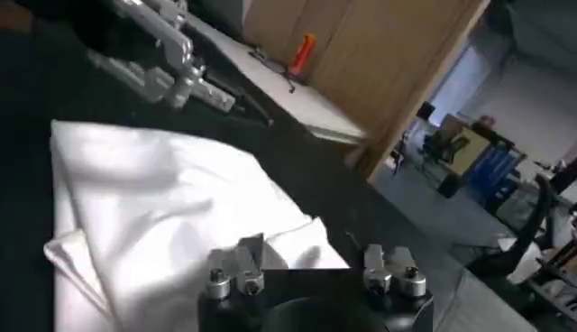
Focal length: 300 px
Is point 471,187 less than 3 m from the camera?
no

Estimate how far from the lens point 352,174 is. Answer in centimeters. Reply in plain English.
Measured from the camera, point 352,174 is 62.6 cm away.

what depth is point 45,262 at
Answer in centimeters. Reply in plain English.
Point 45,262 has a depth from the camera of 17.9 cm.

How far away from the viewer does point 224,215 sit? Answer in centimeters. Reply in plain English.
In this image, the depth of point 224,215 is roughly 25.2 cm.

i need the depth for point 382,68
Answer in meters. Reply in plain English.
The z-distance from the camera to point 382,68 is 1.456 m.

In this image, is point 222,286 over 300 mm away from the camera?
no

